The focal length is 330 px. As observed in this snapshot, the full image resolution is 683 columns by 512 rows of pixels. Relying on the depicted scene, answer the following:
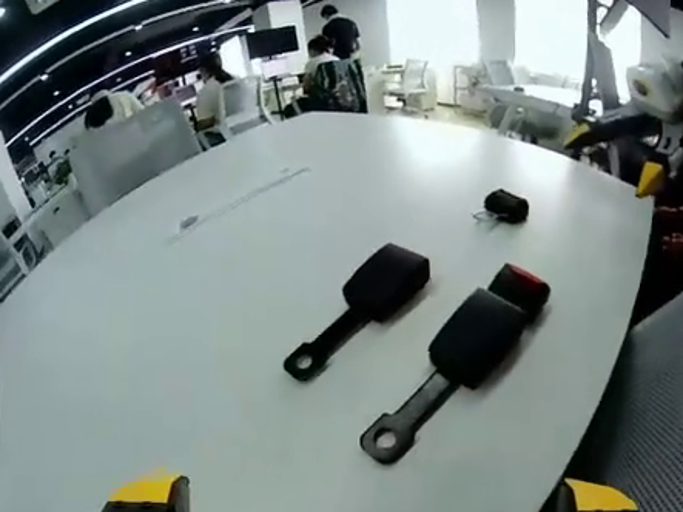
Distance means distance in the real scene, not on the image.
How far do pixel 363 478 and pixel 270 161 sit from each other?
2.067 feet

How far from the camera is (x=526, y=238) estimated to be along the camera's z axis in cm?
34.5

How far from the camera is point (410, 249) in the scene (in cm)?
35.0

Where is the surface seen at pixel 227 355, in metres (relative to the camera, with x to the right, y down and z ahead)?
(-0.103, 0.084, 0.268)

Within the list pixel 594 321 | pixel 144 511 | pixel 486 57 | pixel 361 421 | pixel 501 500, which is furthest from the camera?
pixel 486 57

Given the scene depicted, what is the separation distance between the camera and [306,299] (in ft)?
1.013

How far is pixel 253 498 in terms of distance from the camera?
165 mm

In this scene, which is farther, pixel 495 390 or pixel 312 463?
pixel 495 390

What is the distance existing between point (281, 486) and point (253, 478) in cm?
2.2

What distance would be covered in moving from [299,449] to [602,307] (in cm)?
30.5

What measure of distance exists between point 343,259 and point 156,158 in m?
0.970

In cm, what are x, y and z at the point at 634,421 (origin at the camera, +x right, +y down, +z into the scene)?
(21.8, 10.9, 14.4)

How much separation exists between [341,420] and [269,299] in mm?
151

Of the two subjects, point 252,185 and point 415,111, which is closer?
point 252,185

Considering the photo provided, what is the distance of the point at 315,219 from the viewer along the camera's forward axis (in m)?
0.429

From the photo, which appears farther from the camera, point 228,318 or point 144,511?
point 228,318

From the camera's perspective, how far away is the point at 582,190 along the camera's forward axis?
0.445 meters

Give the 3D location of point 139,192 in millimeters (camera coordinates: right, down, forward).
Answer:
(-541, -199, 754)

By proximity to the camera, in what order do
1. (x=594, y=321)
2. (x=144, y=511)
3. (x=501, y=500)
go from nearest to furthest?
1. (x=144, y=511)
2. (x=501, y=500)
3. (x=594, y=321)

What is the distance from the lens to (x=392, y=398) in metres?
0.213

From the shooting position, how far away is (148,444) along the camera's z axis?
20.3cm

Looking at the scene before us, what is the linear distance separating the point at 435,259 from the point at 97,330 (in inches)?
16.68

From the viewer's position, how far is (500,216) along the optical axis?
38.5cm
